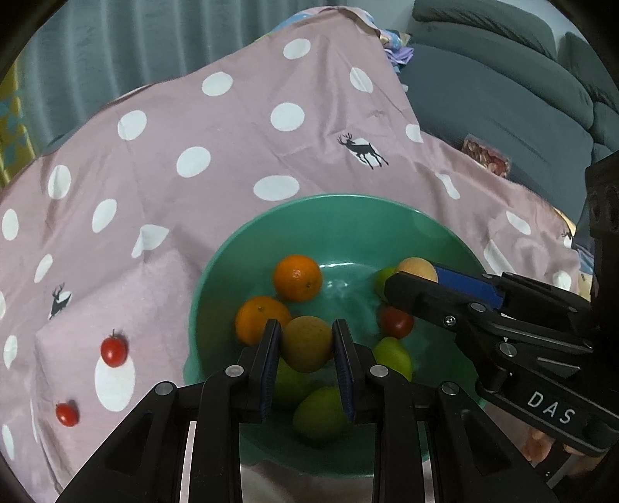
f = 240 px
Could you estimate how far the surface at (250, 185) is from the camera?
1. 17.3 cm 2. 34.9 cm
2.
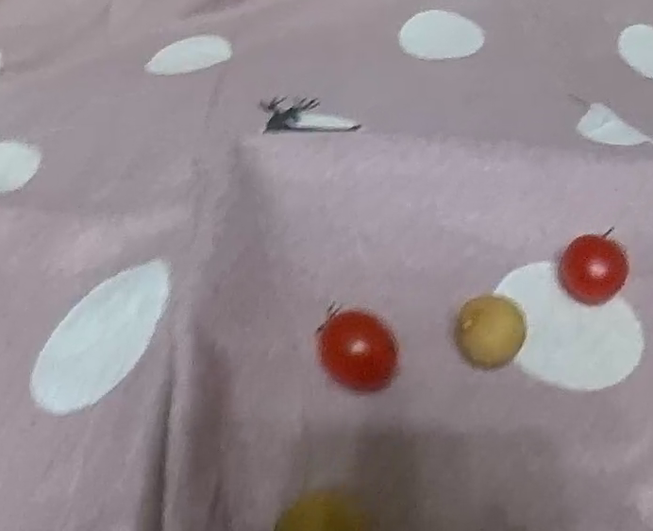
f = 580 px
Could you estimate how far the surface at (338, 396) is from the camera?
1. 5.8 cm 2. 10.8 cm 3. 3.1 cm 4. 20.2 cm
4.
